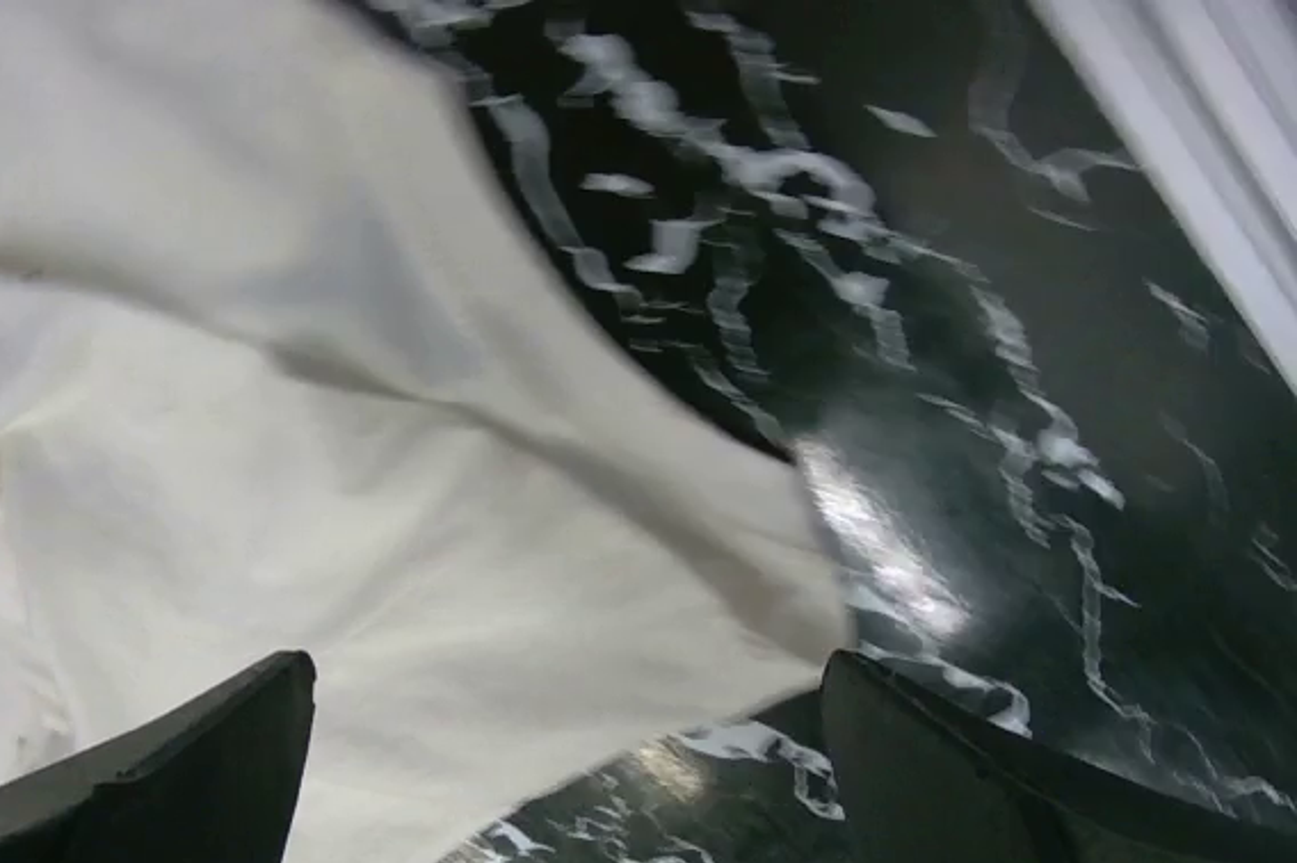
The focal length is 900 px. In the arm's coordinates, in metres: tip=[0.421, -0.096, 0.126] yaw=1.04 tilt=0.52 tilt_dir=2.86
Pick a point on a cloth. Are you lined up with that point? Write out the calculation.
Cloth: at (218, 377)
Where the gripper would land: (625, 482)
Gap right in the image ≈ -0.118 m
Gap up in the image ≈ 0.028 m
Image right, in the arm's axes = (cos(yaw), sin(yaw)) = (cos(1.04), sin(1.04)) = (0.506, 0.862)
Image up, in the arm's axes = (-sin(yaw), cos(yaw)) = (-0.862, 0.506)
Move = gap right × image right + gap up × image up = -0.118 × (0.506, 0.862) + 0.028 × (-0.862, 0.506) = (-0.084, -0.088) m
New position = tip + move = (0.421, -0.096) + (-0.084, -0.088) = (0.337, -0.184) m
Distance to move = √((-0.084)² + (-0.088)²) = 0.122 m
Lined up (within 0.02 m)? 0.122 ≥ 0.02, so no
